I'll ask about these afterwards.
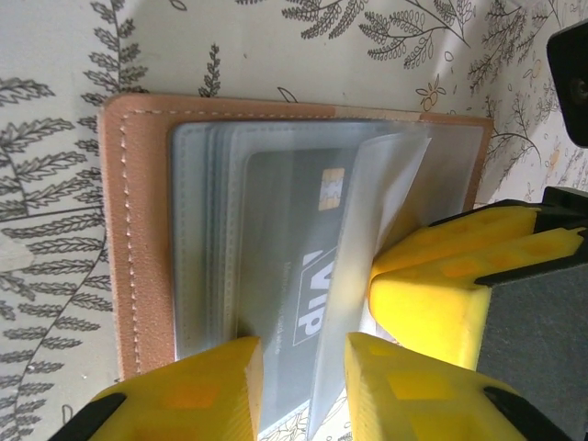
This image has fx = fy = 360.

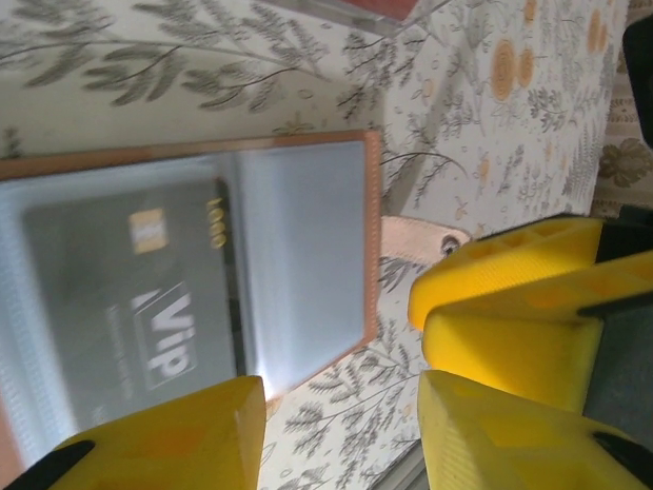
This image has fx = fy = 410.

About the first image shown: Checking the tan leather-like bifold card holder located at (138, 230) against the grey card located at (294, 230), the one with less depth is the tan leather-like bifold card holder.
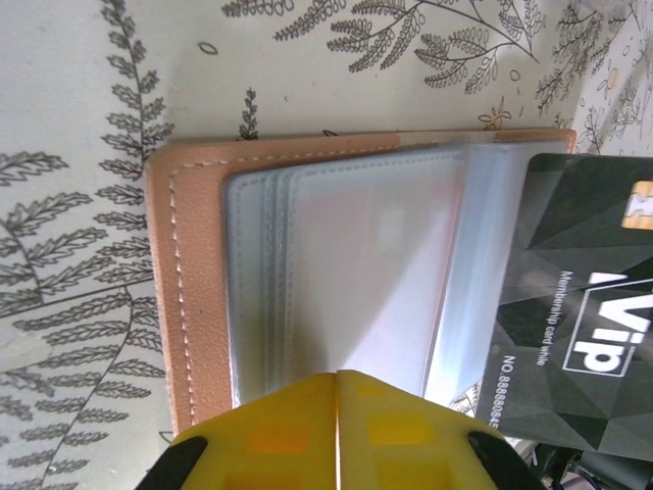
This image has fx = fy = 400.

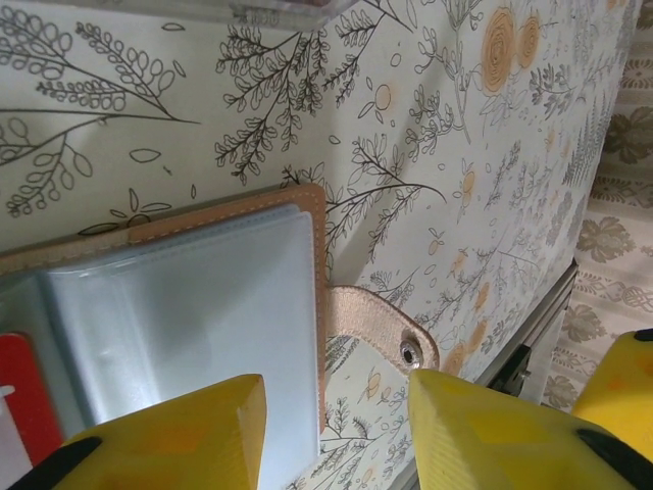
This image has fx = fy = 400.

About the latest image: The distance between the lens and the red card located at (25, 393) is 72mm.
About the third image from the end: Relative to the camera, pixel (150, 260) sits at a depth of 114mm.
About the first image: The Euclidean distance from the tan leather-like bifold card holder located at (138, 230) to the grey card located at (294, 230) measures 38mm.
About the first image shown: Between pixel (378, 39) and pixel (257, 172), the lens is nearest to pixel (257, 172).
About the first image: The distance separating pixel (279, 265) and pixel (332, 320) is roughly 40mm.
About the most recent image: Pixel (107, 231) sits 85mm from the camera.
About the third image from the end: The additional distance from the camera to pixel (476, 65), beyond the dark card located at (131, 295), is 134mm.
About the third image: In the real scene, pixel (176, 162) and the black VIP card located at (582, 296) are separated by 115mm, point to point.
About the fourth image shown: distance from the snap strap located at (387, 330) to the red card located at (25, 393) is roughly 99mm
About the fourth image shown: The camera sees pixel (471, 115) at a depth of 194mm.
